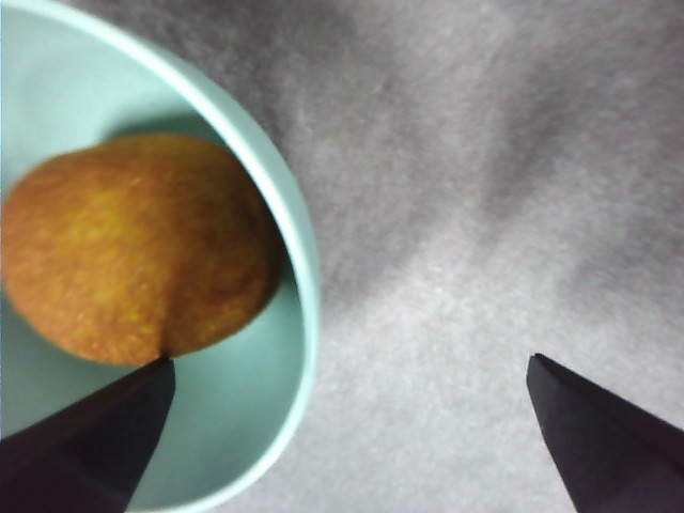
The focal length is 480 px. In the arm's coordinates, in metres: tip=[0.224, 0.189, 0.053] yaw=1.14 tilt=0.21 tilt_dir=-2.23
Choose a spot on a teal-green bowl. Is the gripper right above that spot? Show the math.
Teal-green bowl: pixel (301, 258)
Where the gripper would land: (372, 319)
Error right in the picture ≈ -0.005 m
Error up in the picture ≈ 0.040 m
Picture right, in the arm's axes = (cos(yaw), sin(yaw)) = (cos(1.14), sin(1.14)) = (0.418, 0.909)
Picture up, in the arm's axes = (-sin(yaw), cos(yaw)) = (-0.909, 0.418)
Move = error right × picture right + error up × picture up = -0.005 × (0.418, 0.909) + 0.040 × (-0.909, 0.418) = (-0.038, 0.012) m
Goal = tip + move = (0.224, 0.189) + (-0.038, 0.012) = (0.186, 0.201) m
Distance to move = √((-0.038)² + 0.012²) = 0.040 m
Lined up (within 0.02 m)? 0.040 ≥ 0.02, so no
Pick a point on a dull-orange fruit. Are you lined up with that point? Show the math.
Dull-orange fruit: pixel (134, 246)
Where the gripper would land: (372, 319)
Error right in the picture ≈ -0.045 m
Error up in the picture ≈ 0.035 m
Picture right, in the arm's axes = (cos(yaw), sin(yaw)) = (cos(1.14), sin(1.14)) = (0.418, 0.909)
Picture up, in the arm's axes = (-sin(yaw), cos(yaw)) = (-0.909, 0.418)
Move = error right × picture right + error up × picture up = -0.045 × (0.418, 0.909) + 0.035 × (-0.909, 0.418) = (-0.051, -0.026) m
Goal = tip + move = (0.224, 0.189) + (-0.051, -0.026) = (0.173, 0.163) m
Distance to move = √((-0.051)² + (-0.026)²) = 0.057 m
Lined up (within 0.02 m)? 0.057 ≥ 0.02, so no
